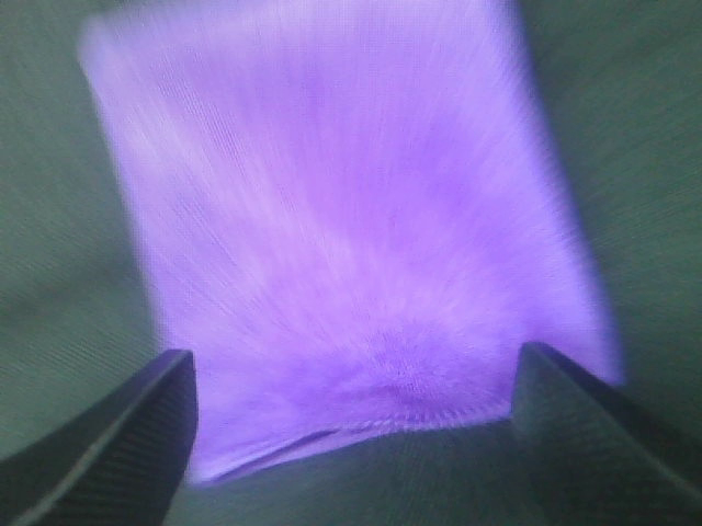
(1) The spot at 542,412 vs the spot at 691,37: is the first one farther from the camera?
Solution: no
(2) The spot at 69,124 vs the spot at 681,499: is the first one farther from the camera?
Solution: yes
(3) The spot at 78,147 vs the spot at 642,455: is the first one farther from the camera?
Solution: yes
